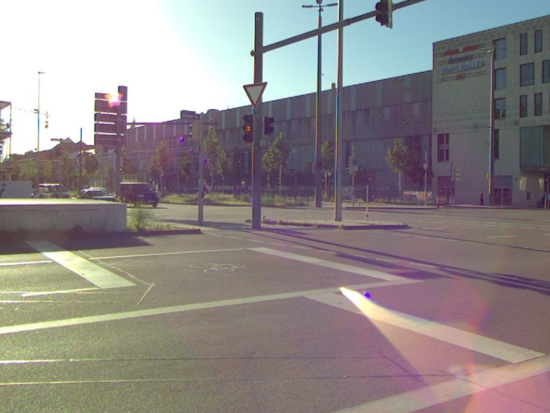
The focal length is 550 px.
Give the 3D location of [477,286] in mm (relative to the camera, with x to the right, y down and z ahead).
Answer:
(2772, 1052, 7901)

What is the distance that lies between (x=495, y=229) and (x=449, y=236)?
333 centimetres

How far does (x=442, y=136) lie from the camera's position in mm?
74734

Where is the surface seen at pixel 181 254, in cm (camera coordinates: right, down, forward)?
(-169, 84, 977)

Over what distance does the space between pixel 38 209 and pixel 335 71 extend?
11.7m

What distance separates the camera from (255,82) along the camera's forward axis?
16075mm

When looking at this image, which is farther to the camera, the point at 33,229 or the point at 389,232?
the point at 389,232

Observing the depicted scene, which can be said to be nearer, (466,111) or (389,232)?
(389,232)

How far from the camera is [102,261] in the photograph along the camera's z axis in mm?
8956

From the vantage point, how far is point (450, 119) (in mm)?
73259

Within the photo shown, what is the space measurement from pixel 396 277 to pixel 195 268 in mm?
3031

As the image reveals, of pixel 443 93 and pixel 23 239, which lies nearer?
pixel 23 239

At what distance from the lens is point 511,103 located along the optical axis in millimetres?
67215

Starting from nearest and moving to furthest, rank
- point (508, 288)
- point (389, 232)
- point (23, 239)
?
point (508, 288) < point (23, 239) < point (389, 232)

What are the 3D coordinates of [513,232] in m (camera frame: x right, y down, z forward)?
(6.91, 0.71, 16.69)

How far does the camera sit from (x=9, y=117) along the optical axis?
4547 centimetres

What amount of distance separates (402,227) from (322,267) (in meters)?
8.86

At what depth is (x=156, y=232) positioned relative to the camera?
43.0 feet

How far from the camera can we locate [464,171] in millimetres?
71977

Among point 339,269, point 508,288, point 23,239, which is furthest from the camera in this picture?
point 23,239

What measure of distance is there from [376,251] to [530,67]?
6282 centimetres

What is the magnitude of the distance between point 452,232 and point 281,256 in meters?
7.96

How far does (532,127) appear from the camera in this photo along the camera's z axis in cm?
6557
